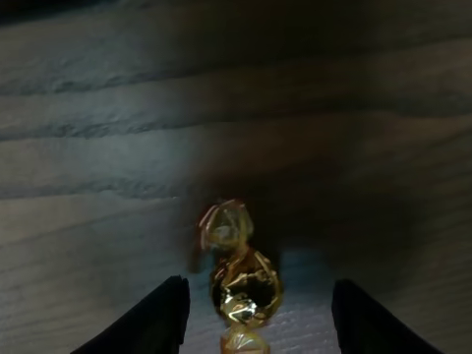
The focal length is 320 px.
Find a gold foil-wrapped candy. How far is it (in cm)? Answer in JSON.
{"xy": [239, 308], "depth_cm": 7.6}
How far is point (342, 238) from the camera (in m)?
0.10
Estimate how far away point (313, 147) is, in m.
0.10
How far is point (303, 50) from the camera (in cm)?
8.8
